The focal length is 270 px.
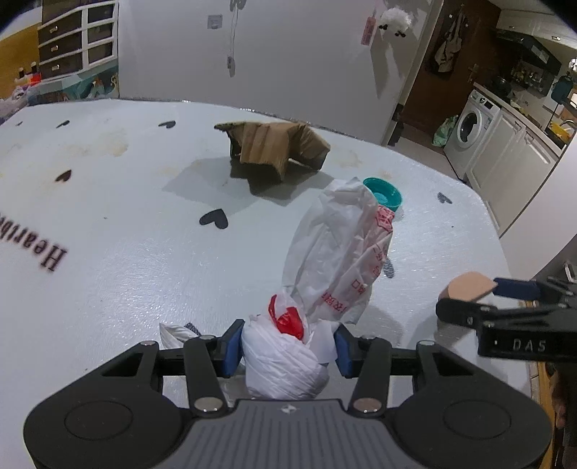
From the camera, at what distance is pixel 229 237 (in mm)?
229

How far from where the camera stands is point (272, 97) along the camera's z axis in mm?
815

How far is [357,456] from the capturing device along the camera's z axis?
4.3cm

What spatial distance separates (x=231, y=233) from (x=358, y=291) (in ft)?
0.45

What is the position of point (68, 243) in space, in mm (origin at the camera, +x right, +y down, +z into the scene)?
(-210, -19, 194)

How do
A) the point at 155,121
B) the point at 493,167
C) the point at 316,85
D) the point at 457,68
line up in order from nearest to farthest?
the point at 155,121 < the point at 316,85 < the point at 493,167 < the point at 457,68

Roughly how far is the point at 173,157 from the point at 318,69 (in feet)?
2.27

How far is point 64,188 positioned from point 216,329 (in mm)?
266

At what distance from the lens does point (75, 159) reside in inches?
10.50

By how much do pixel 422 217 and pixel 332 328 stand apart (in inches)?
9.35

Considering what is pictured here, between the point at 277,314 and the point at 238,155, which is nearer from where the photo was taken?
the point at 277,314

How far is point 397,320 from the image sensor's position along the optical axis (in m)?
0.21

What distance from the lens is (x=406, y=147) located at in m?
2.17

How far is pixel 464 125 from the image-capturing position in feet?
6.22

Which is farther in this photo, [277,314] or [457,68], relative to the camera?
[457,68]

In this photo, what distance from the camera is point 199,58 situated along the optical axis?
0.73m

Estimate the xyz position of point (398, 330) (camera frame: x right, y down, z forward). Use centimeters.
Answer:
(9.0, 5.4, 20.0)

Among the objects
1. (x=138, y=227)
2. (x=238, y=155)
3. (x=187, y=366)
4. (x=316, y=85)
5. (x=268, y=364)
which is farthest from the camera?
(x=316, y=85)

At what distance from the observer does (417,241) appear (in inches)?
10.55

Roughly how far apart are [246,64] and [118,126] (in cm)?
62.9

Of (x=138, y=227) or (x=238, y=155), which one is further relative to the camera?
(x=238, y=155)

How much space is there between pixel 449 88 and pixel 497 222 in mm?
1660

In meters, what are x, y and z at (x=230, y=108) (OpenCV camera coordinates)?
(-0.096, -0.259, 0.389)
